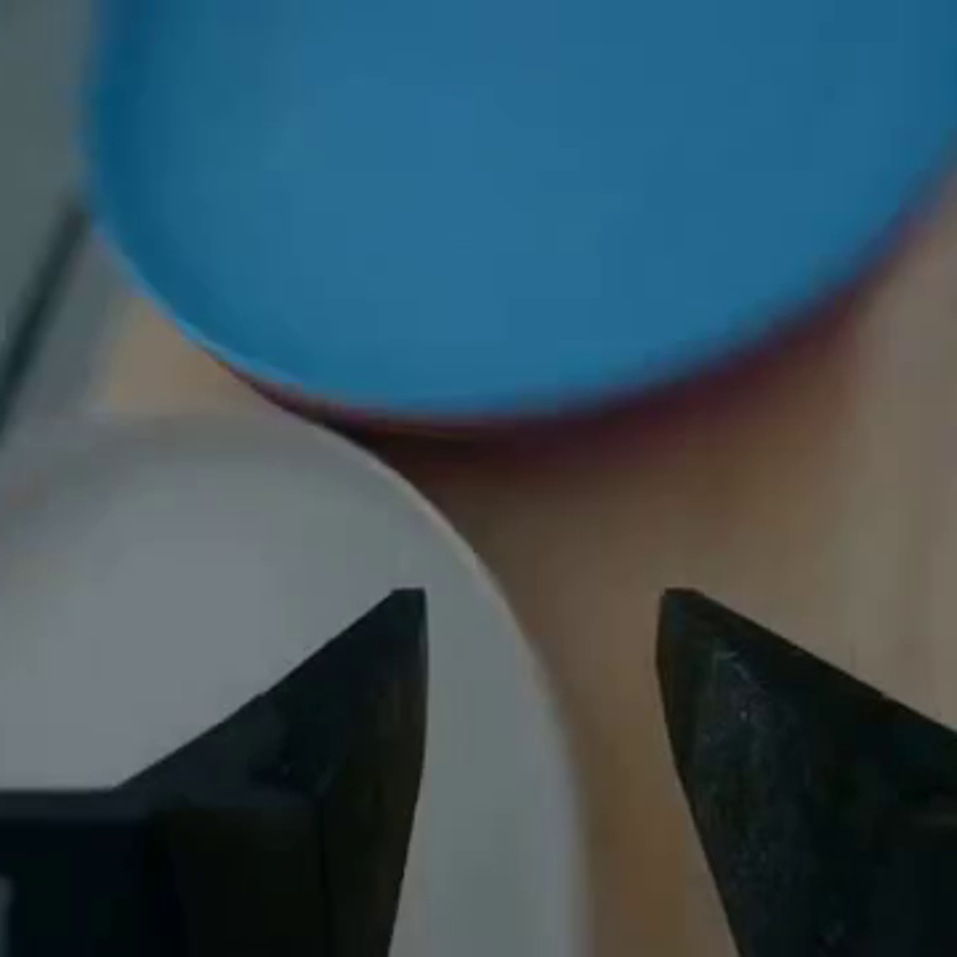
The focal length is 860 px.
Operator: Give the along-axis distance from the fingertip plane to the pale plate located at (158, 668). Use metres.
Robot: 0.063 m
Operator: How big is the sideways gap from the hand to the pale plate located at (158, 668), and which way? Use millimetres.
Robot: Left 79 mm
